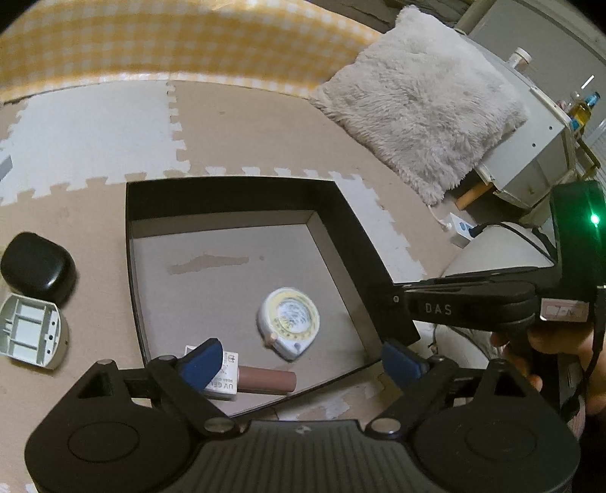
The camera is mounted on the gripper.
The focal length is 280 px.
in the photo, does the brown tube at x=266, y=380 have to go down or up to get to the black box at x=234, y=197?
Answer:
Up.
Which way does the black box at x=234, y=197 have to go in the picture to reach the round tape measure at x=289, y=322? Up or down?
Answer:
Down.
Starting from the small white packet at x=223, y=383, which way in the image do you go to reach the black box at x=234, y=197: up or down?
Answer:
Up.
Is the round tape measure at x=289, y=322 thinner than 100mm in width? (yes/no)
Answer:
Yes.
